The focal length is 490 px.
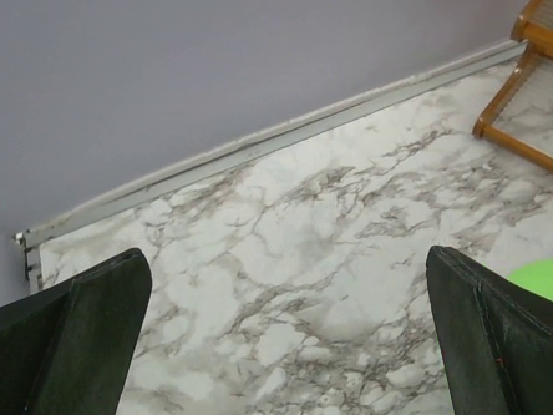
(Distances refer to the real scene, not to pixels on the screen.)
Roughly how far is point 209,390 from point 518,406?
1.670 feet

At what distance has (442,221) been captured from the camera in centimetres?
58.6

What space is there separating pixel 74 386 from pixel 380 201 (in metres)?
0.543

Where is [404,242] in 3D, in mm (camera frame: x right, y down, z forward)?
(155, 42, 585)

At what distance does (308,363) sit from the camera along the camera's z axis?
1.779ft

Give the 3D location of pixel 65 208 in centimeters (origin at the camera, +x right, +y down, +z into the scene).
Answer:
(-29.7, 0.2, 71.0)

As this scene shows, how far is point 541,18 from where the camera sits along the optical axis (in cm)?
52.3

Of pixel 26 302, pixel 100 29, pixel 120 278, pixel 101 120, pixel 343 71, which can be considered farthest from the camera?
pixel 343 71

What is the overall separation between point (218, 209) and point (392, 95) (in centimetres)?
29.6

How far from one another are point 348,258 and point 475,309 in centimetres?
48.8

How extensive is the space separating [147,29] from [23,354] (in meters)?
0.491

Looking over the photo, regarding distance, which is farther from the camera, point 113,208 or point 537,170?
point 113,208

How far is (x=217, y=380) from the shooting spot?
55.4 cm

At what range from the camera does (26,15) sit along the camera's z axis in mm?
467

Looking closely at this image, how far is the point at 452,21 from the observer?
2.118 feet

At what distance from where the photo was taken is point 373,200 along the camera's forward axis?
2.031ft

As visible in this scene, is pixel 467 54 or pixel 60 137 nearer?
pixel 60 137

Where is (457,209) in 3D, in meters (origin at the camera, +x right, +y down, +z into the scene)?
(0.224, 0.003, 0.589)

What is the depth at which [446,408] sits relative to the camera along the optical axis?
19.42 inches

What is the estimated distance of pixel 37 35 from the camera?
0.487 metres

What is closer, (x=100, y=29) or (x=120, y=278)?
(x=120, y=278)

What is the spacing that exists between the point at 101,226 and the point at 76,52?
0.824ft

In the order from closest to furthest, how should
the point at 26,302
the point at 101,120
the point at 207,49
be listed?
the point at 26,302 → the point at 207,49 → the point at 101,120
